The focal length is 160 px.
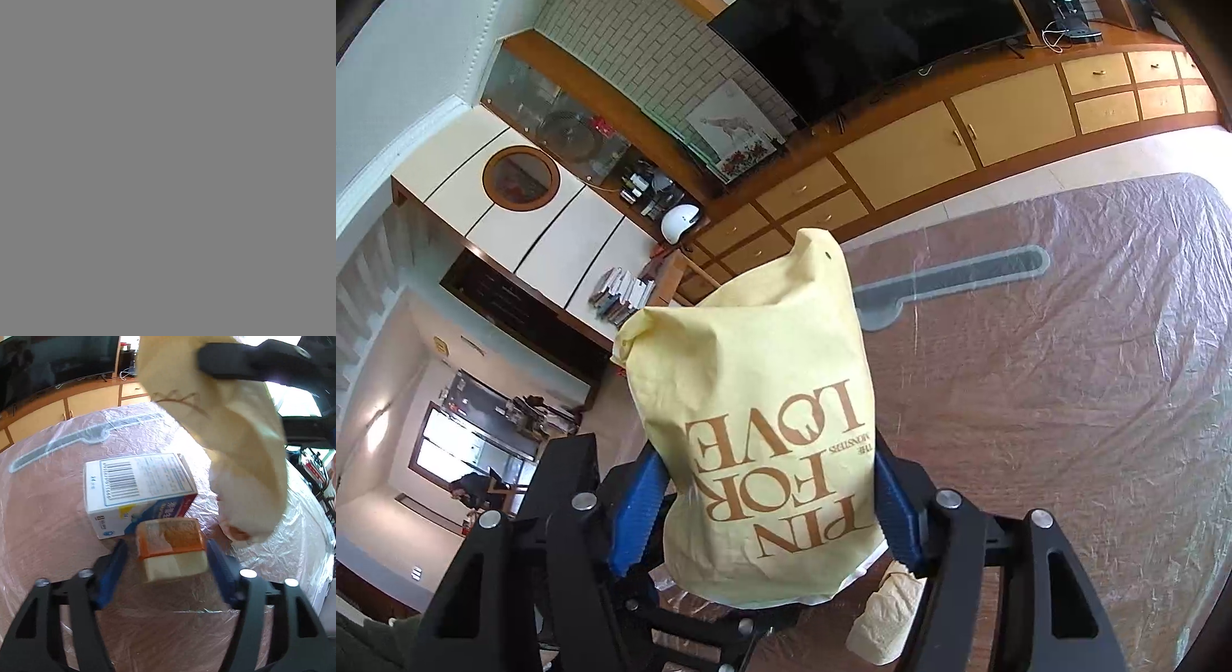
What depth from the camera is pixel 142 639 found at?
0.276 feet

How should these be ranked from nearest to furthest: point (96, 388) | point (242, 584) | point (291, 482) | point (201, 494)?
point (242, 584) → point (201, 494) → point (291, 482) → point (96, 388)

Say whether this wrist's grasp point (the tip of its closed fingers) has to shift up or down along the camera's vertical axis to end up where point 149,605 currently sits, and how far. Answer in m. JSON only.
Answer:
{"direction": "down", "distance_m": 0.040}

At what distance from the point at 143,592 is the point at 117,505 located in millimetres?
68

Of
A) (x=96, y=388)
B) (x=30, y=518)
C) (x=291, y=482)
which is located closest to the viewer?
(x=30, y=518)

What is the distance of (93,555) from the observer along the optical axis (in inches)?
4.41

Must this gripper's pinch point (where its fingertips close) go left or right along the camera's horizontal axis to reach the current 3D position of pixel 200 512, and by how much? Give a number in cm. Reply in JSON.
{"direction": "right", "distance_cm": 3.4}

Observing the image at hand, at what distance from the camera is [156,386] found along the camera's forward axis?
0.056m

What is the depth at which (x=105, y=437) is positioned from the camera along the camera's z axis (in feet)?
0.630

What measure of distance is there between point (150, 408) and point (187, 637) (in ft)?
1.122

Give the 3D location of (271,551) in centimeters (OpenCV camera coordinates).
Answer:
(12.2, 5.5, 15.1)

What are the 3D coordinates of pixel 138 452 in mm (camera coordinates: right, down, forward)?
(-35, -64, 187)

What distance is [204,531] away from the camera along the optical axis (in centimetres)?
14.7

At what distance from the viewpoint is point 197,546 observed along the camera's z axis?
100 millimetres

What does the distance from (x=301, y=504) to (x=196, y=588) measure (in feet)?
0.869

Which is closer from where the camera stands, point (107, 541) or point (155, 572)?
point (155, 572)

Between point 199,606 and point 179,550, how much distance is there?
0.057 metres

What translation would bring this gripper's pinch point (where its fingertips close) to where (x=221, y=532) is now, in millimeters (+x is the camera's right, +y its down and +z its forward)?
(55, -7, 20)

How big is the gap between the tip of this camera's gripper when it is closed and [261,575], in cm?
10.7

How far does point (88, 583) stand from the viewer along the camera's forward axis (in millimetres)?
66

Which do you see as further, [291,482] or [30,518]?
[291,482]

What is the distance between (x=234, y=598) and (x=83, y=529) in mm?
122

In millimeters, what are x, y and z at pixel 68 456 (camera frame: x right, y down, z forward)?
(-121, -58, 160)

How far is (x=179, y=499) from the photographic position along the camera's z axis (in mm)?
110

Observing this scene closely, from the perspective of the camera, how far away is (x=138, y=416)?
239 millimetres

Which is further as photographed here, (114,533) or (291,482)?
(291,482)

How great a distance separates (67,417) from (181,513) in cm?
155.5
